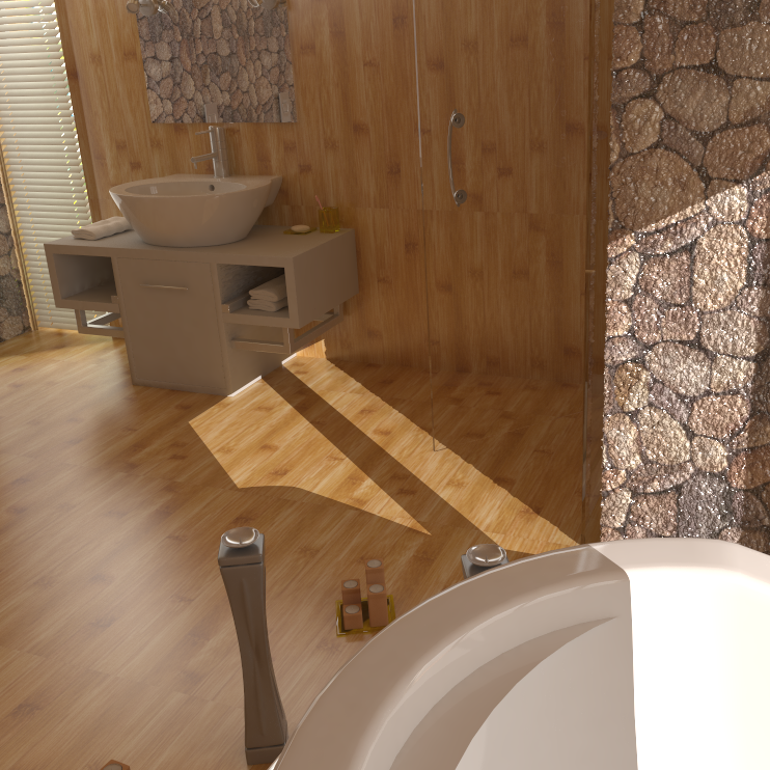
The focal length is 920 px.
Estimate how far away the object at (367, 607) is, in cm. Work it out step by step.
Endpoints: (369, 559), (369, 632)
Physical size ≈ 17.3 cm
Size in the image = 632 − 559 = 73 px
Depth = focal length × physical size ÷ size in the image = 920 × 17.3 ÷ 73 = 218.0 cm
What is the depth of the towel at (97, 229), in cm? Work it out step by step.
Endpoints: (74, 237), (128, 221)
Physical size ≈ 23.1 cm
Size in the image = √((128 − 74)² + (237 − 221)²) = 56 px
Depth = focal length × physical size ÷ size in the image = 920 × 23.1 ÷ 56 = 379.5 cm
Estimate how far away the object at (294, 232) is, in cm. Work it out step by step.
Endpoints: (283, 232), (316, 229)
Physical size ≈ 13.5 cm
Size in the image = √((316 − 283)² + (232 − 229)²) = 33 px
Depth = focal length × physical size ÷ size in the image = 920 × 13.5 ÷ 33 = 376.4 cm
